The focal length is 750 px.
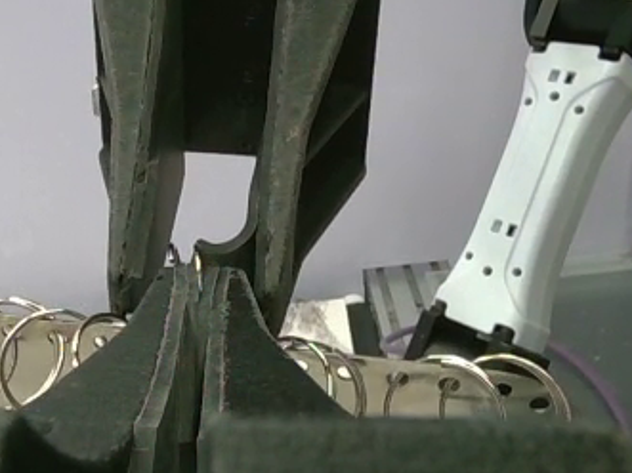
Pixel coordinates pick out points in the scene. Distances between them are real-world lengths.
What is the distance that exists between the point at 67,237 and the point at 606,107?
548 mm

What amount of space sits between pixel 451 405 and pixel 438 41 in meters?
0.385

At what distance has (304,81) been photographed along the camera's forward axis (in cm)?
15.9

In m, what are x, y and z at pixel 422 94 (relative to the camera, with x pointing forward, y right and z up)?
(0.742, 0.103, 0.140)

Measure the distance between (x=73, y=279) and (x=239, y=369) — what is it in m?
0.763

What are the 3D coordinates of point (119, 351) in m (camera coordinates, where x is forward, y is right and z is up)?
(0.097, -0.026, -0.015)

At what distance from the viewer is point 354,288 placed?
33.29 inches

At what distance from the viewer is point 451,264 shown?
84.1 centimetres

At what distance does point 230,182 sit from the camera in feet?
2.528

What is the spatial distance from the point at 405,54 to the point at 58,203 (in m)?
0.386

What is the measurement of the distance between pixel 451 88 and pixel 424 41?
0.056 metres

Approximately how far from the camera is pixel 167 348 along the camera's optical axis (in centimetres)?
9.9

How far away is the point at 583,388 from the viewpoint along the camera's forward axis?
0.657m

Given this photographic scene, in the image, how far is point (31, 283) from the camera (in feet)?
2.650

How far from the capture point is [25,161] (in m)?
0.742

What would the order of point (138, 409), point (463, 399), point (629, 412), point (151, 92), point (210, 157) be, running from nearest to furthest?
point (138, 409)
point (151, 92)
point (463, 399)
point (629, 412)
point (210, 157)

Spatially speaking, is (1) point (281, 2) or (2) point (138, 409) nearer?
(2) point (138, 409)

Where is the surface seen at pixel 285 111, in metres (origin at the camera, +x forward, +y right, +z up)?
(0.158, -0.007, 0.027)

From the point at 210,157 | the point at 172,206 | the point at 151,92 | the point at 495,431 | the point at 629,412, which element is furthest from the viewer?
the point at 210,157

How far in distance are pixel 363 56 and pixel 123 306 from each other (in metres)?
0.086

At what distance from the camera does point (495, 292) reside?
482 millimetres

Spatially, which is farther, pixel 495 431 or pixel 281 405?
pixel 281 405

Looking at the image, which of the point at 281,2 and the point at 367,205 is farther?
the point at 367,205
